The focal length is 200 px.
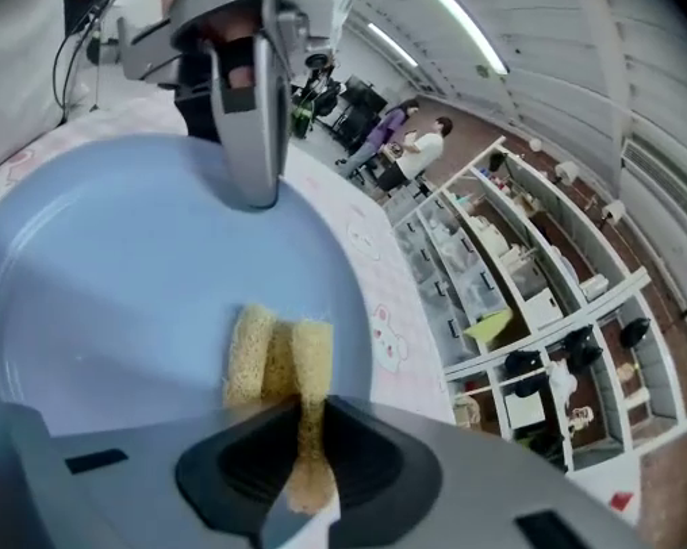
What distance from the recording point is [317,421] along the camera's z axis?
3.43 inches

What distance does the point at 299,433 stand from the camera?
0.082 metres

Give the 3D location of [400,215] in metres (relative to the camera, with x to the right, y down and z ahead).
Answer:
(0.847, -0.865, 2.970)

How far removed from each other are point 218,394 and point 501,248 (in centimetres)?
224.3

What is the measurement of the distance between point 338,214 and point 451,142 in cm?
420.6

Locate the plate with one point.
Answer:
[106,295]

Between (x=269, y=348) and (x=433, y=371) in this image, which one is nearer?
(x=269, y=348)

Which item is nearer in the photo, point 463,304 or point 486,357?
point 486,357

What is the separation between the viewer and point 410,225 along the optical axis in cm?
244.2

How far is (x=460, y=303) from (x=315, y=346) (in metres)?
2.068

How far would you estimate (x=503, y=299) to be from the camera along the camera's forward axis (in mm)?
1368

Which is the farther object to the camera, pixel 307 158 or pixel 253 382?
pixel 307 158

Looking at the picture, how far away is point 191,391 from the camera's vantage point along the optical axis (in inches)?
3.32

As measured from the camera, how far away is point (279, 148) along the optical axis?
111 millimetres

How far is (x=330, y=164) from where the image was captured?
3213 millimetres

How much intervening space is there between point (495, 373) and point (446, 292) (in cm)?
81.8

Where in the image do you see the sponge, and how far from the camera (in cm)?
(272, 356), 10.8 cm

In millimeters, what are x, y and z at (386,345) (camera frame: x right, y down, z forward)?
(53, 85, 238)

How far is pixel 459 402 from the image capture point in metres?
1.405
